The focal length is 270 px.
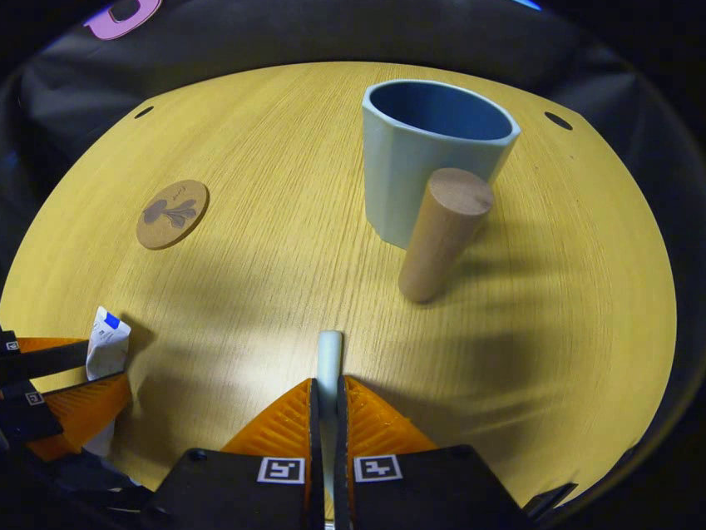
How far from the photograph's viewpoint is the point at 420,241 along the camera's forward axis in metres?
0.103

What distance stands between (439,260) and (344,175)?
148mm

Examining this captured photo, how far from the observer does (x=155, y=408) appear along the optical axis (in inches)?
5.21

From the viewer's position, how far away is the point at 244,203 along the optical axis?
210 millimetres

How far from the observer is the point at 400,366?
0.487 ft

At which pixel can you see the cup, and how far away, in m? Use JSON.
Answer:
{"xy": [435, 156], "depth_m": 0.100}

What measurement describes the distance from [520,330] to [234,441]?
7.14 inches

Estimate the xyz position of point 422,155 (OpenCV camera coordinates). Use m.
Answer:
(0.031, -0.053, 0.103)

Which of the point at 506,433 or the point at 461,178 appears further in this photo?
the point at 506,433

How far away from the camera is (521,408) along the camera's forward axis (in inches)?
5.06

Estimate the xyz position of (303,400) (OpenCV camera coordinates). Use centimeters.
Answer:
(-2.3, 7.5, 11.4)

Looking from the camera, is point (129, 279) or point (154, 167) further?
point (154, 167)

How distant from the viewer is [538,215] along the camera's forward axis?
19.6 cm

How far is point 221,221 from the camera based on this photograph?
20.3 cm

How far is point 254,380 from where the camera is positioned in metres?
0.147

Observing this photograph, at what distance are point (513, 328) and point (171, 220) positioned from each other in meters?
0.299

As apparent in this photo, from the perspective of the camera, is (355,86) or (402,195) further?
(355,86)

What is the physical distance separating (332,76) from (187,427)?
53.0 centimetres
